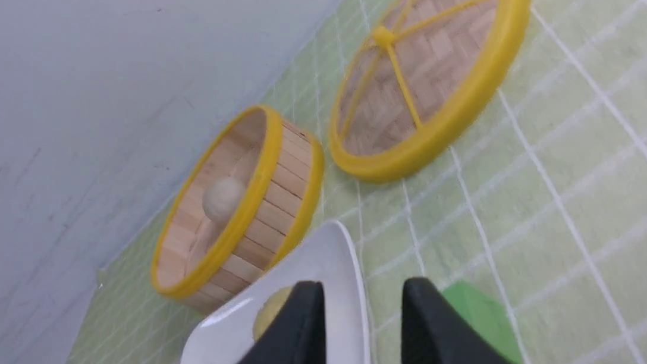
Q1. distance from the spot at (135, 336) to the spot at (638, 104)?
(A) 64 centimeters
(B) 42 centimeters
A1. A

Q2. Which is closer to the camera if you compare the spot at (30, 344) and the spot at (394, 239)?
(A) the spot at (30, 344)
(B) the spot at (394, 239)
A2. B

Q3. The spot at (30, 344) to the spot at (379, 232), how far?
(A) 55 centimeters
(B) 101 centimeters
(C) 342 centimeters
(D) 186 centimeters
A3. B

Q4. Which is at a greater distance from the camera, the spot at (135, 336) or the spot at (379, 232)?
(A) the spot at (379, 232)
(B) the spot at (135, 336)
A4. B

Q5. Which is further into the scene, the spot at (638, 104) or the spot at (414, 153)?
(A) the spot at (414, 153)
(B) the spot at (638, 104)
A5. A

